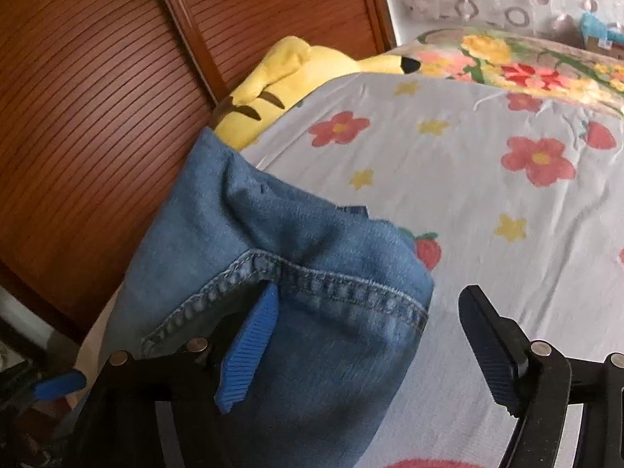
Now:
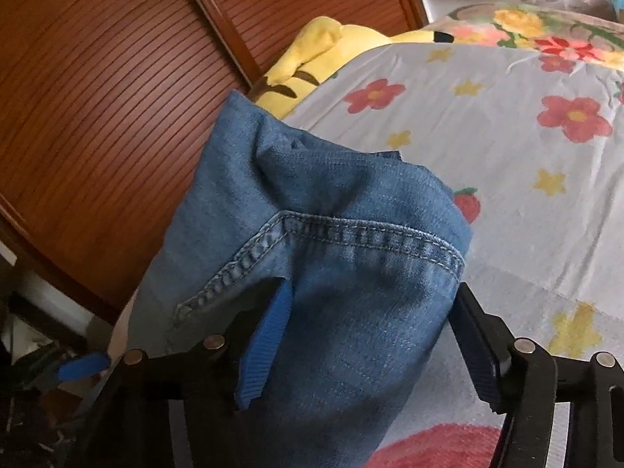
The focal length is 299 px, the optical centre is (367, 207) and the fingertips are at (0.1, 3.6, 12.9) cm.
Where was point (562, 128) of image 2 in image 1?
[525, 171]
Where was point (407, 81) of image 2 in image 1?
[373, 115]
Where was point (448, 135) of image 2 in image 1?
[411, 177]
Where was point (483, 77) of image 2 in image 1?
[449, 114]
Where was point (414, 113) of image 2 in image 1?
[378, 150]
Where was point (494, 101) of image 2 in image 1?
[459, 141]
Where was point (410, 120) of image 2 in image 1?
[374, 158]
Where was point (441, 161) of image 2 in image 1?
[404, 203]
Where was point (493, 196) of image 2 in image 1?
[454, 242]
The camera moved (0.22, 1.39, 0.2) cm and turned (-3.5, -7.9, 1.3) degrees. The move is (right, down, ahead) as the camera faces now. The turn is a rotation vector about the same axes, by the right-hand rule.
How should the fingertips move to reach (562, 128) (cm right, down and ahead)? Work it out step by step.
In image 1: (525, 171)
Lens distortion: too large to triangulate
Estimated depth ≈ 15.4 cm
Right of the camera ≈ 12.3 cm
Down from the camera ≈ -5.0 cm
Offset = (right, down, depth) - fingertips = (12.3, -5.0, 15.4) - (0.1, 3.6, 12.9) = (12.2, -8.6, 2.5) cm
Would the fingertips close on that exact spot? no
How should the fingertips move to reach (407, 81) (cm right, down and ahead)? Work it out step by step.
In image 1: (373, 115)
Lens distortion: too large to triangulate
Estimated depth ≈ 24.3 cm
Right of the camera ≈ 3.5 cm
Down from the camera ≈ -11.0 cm
Offset = (right, down, depth) - fingertips = (3.5, -11.0, 24.3) - (0.1, 3.6, 12.9) = (3.4, -14.6, 11.4) cm
Would the fingertips close on that exact spot? no
